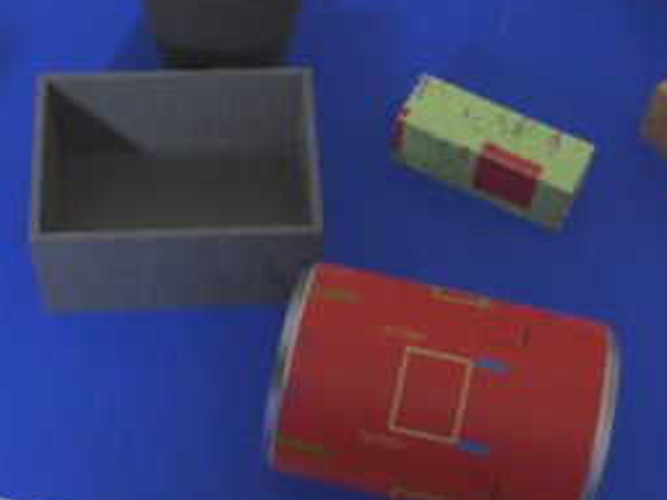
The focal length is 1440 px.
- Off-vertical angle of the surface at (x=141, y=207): 90 deg
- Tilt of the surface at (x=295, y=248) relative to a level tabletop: 90 deg
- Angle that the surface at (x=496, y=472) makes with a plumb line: 31 deg
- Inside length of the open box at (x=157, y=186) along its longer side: 9.7 cm
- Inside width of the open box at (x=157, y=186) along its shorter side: 6.8 cm
